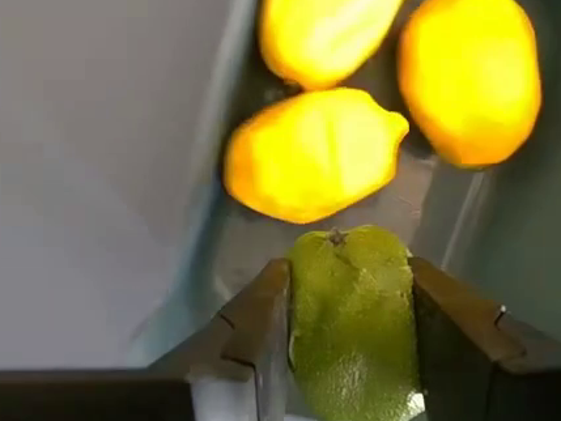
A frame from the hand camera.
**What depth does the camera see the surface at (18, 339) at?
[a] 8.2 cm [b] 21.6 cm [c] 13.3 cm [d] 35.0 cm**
[b]

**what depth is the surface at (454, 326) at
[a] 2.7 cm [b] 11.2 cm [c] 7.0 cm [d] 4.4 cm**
[c]

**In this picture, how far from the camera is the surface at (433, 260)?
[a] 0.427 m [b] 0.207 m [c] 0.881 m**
[b]

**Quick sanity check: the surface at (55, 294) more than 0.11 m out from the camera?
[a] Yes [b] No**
[a]

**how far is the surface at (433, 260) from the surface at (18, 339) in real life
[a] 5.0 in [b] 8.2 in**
[b]

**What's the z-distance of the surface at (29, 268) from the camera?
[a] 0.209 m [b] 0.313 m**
[a]

